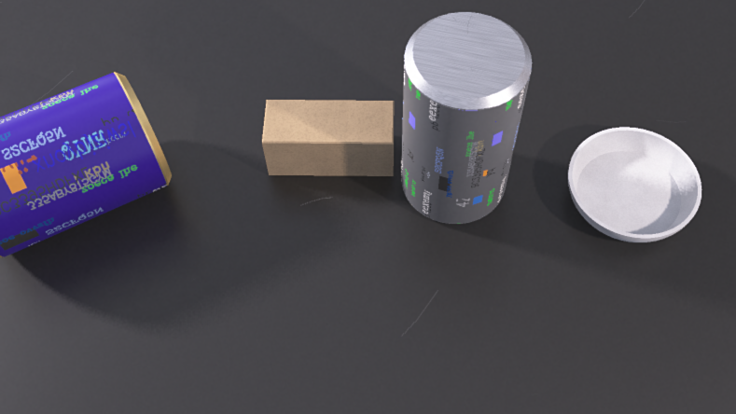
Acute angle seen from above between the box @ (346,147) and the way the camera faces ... 87 deg
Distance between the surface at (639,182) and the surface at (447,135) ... 15.8 cm
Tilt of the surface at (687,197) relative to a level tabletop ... 61 deg
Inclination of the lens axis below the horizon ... 59 deg
